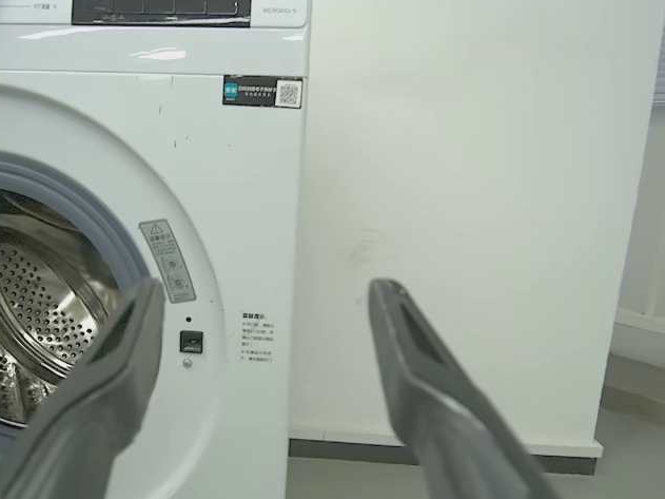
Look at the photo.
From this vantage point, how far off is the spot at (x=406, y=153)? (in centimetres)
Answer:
It's roughly 105.2 centimetres from the lens.
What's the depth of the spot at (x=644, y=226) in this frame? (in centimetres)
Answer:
159.3 centimetres.
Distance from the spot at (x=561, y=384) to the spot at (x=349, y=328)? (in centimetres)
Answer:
Just about 46.3 centimetres.
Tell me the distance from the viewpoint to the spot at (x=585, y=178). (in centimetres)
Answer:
About 108.6 centimetres.
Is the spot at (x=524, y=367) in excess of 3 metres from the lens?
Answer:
No
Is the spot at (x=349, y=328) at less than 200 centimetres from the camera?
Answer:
Yes
